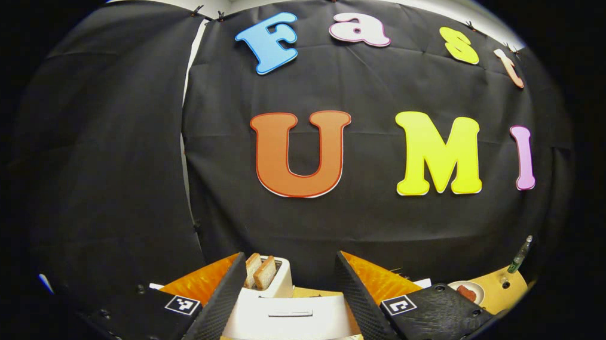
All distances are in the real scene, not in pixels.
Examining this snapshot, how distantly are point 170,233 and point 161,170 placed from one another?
0.265 metres

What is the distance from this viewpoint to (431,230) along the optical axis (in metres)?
0.507

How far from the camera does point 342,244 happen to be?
56.2 cm

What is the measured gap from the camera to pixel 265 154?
614 mm

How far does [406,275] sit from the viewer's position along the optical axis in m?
0.525

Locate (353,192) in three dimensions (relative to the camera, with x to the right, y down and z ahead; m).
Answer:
(0.154, 0.076, 0.562)

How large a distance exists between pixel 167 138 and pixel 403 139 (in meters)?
0.796

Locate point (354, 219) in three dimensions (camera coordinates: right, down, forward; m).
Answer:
(0.160, 0.172, 0.560)

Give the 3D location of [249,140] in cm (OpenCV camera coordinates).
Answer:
(-18.1, -11.6, 62.5)

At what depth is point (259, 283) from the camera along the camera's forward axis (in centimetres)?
36.0

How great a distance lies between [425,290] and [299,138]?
569mm

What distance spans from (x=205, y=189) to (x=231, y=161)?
0.163 metres

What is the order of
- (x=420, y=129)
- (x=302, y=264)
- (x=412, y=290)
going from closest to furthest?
(x=412, y=290) → (x=420, y=129) → (x=302, y=264)

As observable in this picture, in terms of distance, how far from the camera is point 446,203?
1.633 feet

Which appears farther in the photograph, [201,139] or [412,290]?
[201,139]

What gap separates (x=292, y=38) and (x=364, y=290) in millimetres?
818

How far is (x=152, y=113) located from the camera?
49.0cm

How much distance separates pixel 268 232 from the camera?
0.593 metres

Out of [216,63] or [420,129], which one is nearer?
[420,129]

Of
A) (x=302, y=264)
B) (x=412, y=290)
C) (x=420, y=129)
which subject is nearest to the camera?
(x=412, y=290)

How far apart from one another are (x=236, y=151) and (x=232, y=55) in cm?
46.6

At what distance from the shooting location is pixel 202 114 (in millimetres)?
618

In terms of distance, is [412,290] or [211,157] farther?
[211,157]
